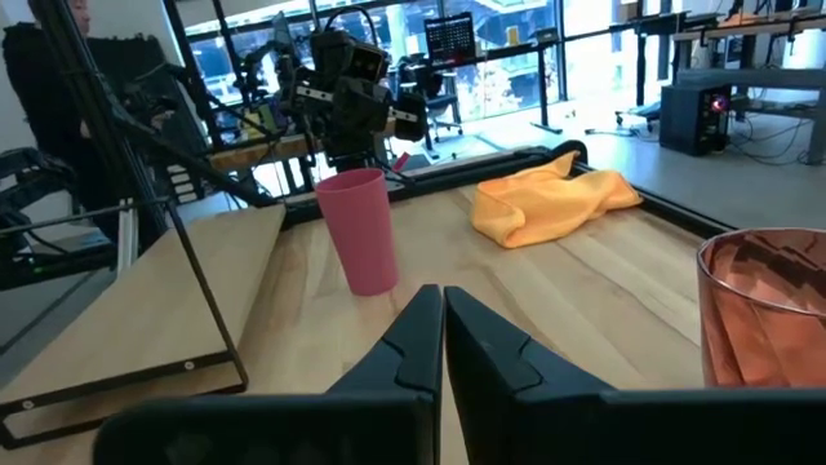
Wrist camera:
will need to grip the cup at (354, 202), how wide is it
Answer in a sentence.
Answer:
The width of the cup at (354, 202) is 6.6 cm.
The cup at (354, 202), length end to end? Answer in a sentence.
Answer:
The physical length of the cup at (354, 202) comes to roughly 14.7 cm.
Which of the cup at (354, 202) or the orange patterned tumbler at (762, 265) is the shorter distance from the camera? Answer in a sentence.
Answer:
Comparing how far the cup at (354, 202) and the orange patterned tumbler at (762, 265) are from the camera, the nearer is the orange patterned tumbler.
